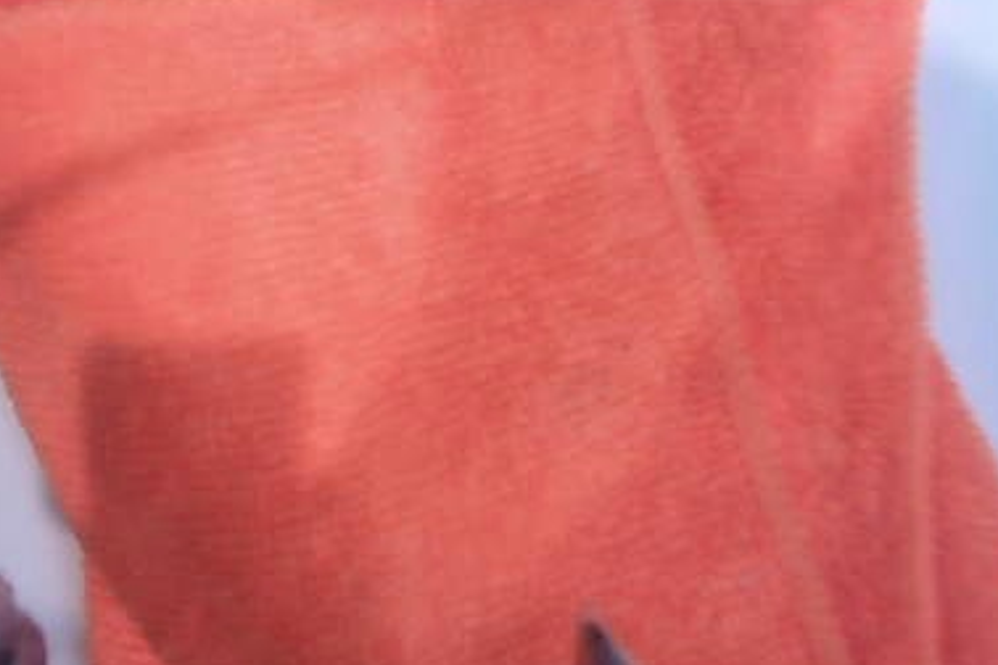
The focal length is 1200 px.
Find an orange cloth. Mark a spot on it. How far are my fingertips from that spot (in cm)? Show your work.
Where the fingertips would meet: at (304, 637), depth ≈ 9.6 cm
Orange cloth: at (426, 331), depth ≈ 17.4 cm
Forward = object depth - fingertip depth = 17.4 - 9.6 = 7.8 cm
Right of the fingertips ≈ 1.0 cm
Down from the fingertips ≈ -1.4 cm
Distance = √(forward² + right² + down²) = √(7.8² + 1.0² + (-1.4)²) = 8.0 cm
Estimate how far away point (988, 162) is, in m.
0.202
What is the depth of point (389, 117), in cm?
17.4
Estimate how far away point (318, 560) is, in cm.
16.6
